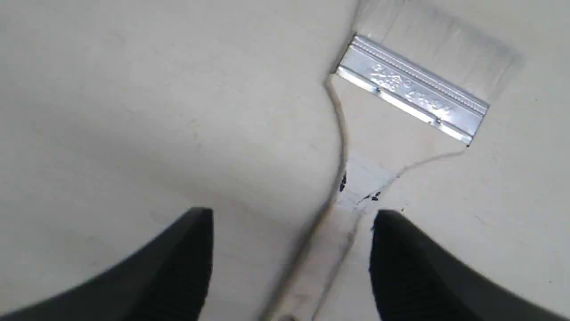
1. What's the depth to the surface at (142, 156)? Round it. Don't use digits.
Twenty-four centimetres
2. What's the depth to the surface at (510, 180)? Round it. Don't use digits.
Twenty-five centimetres
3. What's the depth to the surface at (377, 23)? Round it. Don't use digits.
Twenty-four centimetres
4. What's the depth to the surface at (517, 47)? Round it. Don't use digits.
Twenty-five centimetres
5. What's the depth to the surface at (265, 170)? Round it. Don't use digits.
Twenty-four centimetres
